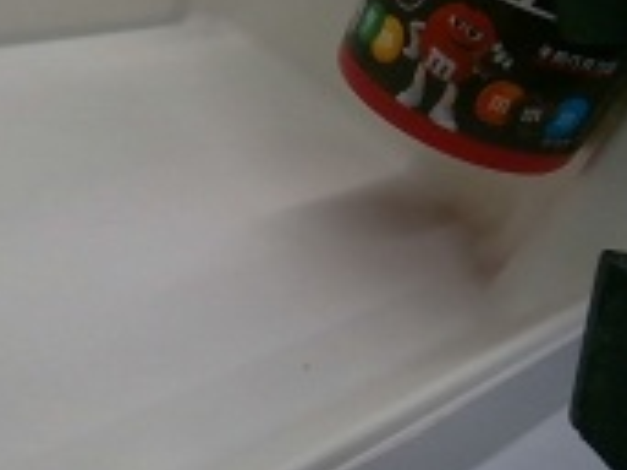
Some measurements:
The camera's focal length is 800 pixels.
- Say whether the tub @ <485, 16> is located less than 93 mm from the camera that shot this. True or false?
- false
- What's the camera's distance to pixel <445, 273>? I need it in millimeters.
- approximately 234 mm
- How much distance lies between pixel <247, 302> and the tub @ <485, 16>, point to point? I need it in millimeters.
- approximately 85 mm
